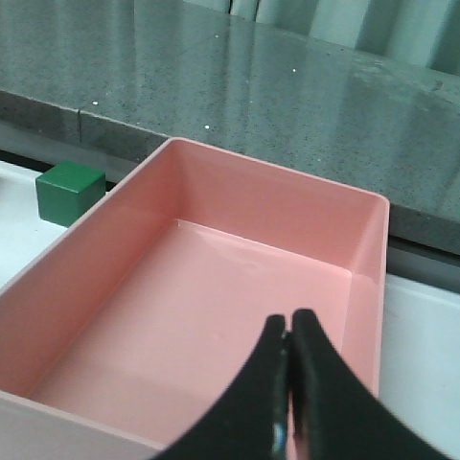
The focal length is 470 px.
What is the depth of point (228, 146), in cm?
53.0
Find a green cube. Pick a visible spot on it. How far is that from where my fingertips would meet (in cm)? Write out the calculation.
Where the fingertips would meet: pixel (296, 347), depth: about 11.7 cm
Green cube: pixel (70, 187), depth: about 47.8 cm
Forward = object depth - fingertip depth = 47.8 - 11.7 = 36.1 cm
Right of the fingertips: about -22.7 cm
Down from the fingertips: about -6.5 cm
Straight-line distance = sqrt(forward^2 + right^2 + down^2) = sqrt(36.1^2 + (-22.7)^2 + (-6.5)^2) = 43.1 cm
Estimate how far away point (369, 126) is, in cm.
67.3
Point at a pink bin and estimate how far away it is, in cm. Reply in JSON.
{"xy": [131, 323], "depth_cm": 41.1}
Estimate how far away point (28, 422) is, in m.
0.247
